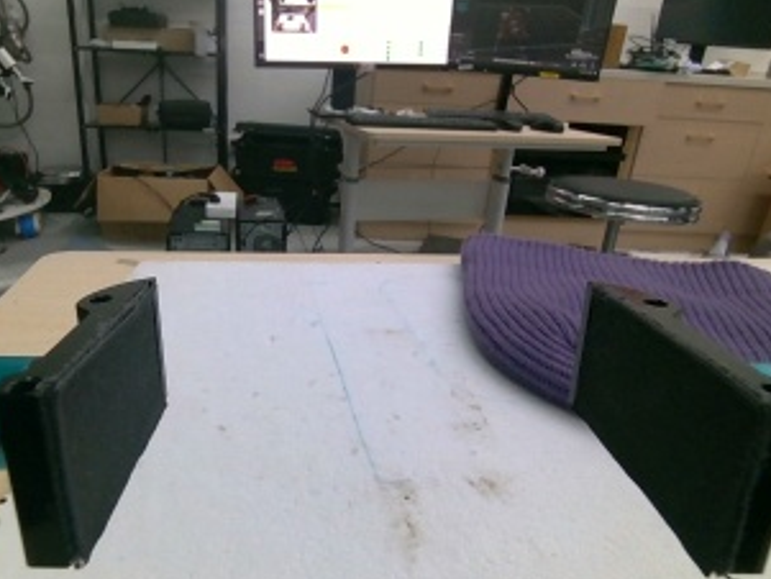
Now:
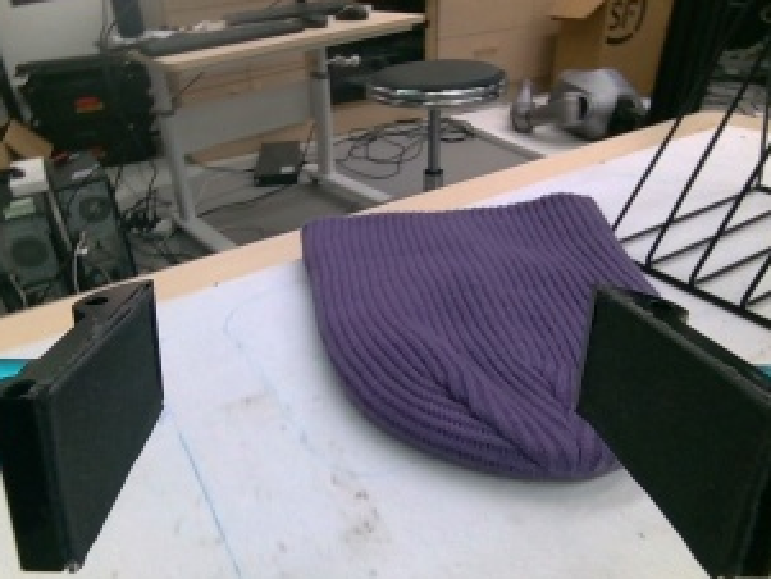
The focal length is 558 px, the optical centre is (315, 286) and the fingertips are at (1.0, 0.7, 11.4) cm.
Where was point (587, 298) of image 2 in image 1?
[741, 332]
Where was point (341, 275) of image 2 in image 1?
[494, 269]
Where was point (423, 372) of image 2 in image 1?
[556, 331]
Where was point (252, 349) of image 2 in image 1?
[400, 304]
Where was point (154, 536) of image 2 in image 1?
[292, 383]
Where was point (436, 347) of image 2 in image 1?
[572, 318]
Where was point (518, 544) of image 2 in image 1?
[612, 474]
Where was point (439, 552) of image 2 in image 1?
[537, 456]
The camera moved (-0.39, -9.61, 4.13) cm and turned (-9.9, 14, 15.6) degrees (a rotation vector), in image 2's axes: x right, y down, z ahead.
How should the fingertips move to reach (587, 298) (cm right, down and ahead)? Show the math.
Match in image 1: (741, 332)
Lens distortion: small
Without the rotation = (741, 332) rotated by (9.9, -14, -15.6) degrees = (547, 151)
Shift in y = 151 - 298 = -147 px
Pixels from centre = 151 - 286 = -135 px
Depth = (focal length · move down - pixels from centre · move ahead) / shift = (558 · (-9.61) - (-135) · 4.13) / (-147) = (-5362.38 - (-557.55)) / (-147) = -4804.83 / (-147) = 32.7 cm
Right of the camera ≈ 16.1 cm
Down from the camera ≈ 0.7 cm
From the fingertips = (right, down, depth) - fingertips = (16.1, 0.7, 32.7) - (1.0, 0.7, 11.4) = (15.1, 0.0, 21.3) cm
Between the fingers? no
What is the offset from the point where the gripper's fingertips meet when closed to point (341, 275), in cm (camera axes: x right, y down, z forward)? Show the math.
Match in image 1: (494, 269)
Lens distortion: small
Without the rotation = (494, 269) rotated by (9.9, -14, -15.6) degrees = (332, 146)
Shift in y = 146 - 275 = -129 px
Pixels from centre = 146 - 286 = -140 px
Depth = (focal length · move down - pixels from centre · move ahead) / shift = (558 · (-9.61) - (-140) · 4.13) / (-129) = (-5362.38 - (-578.2)) / (-129) = -4784.18 / (-129) = 37.1 cm
Right of the camera = (x - centre x) · depth / focal length = (341 - 315) · 37.1 / 558 = 1.7 cm
Down from the camera = (y - centre y) · depth / focal length = (275 - 286) · 37.1 / 558 = -0.7 cm
From the fingertips = (right, down, depth) - fingertips = (1.7, -0.7, 37.1) - (1.0, 0.7, 11.4) = (0.7, -1.4, 25.7) cm
Between the fingers? no
